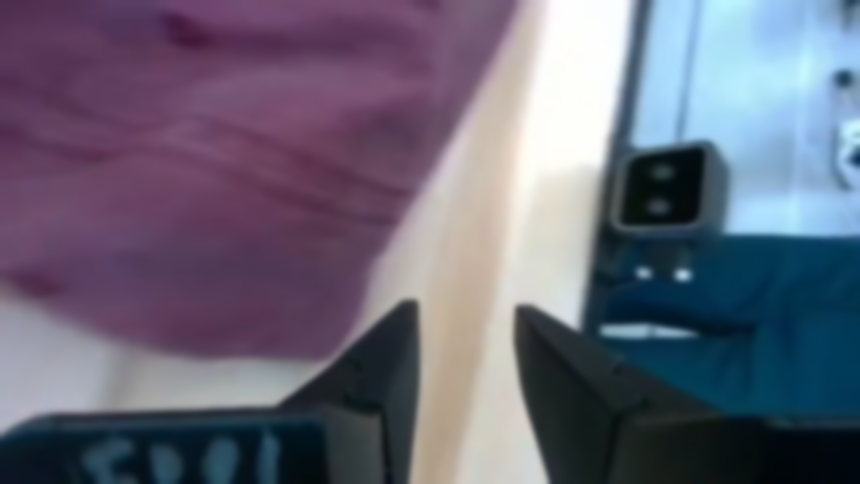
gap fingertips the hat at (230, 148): 8.3 centimeters
